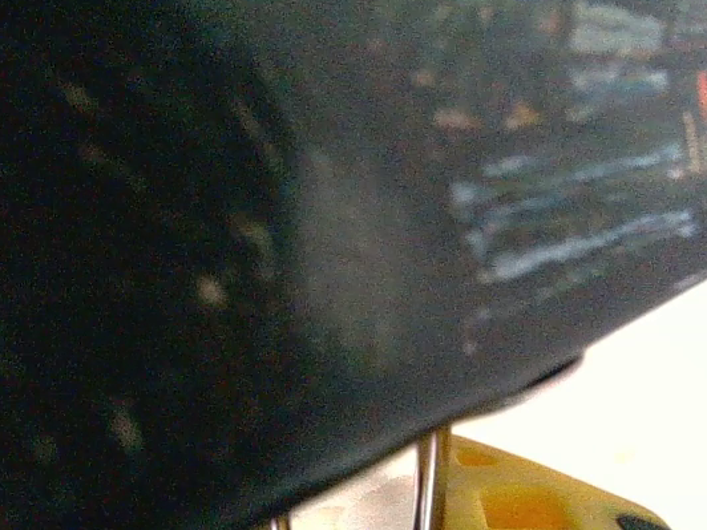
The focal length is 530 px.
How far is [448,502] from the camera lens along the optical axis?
0.07 meters

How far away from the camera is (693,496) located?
0.27 m

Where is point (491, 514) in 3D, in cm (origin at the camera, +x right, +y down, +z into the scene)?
(1.9, 3.4, 7.2)

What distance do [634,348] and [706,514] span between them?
13.4 centimetres

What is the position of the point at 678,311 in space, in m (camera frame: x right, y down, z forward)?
(0.157, 0.022, 0.250)

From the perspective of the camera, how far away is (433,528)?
0.08 meters

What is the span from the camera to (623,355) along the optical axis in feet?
0.73

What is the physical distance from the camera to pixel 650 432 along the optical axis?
0.788ft

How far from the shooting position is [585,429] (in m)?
0.21

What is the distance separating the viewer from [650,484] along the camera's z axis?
9.59 inches

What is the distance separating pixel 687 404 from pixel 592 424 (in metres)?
0.09

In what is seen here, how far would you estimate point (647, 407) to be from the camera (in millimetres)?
237

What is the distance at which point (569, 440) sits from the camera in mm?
202

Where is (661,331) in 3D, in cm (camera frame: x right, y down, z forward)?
(14.3, 3.1, 24.1)
